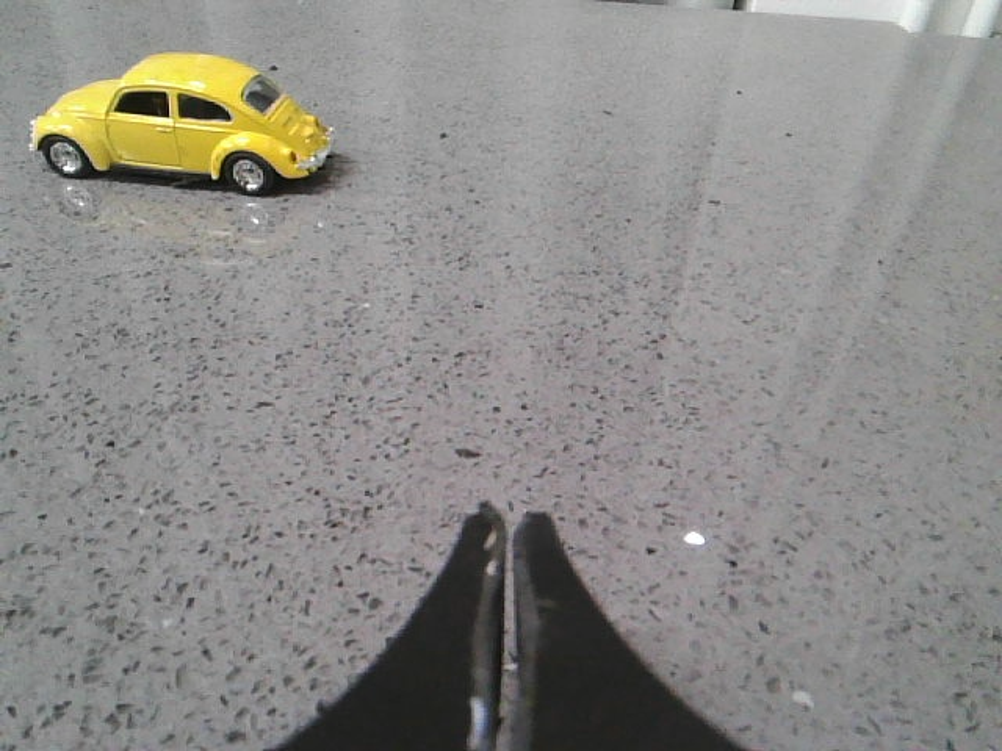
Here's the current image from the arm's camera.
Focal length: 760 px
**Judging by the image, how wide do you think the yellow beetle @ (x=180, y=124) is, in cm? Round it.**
4 cm

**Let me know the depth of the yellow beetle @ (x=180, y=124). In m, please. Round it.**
0.28 m

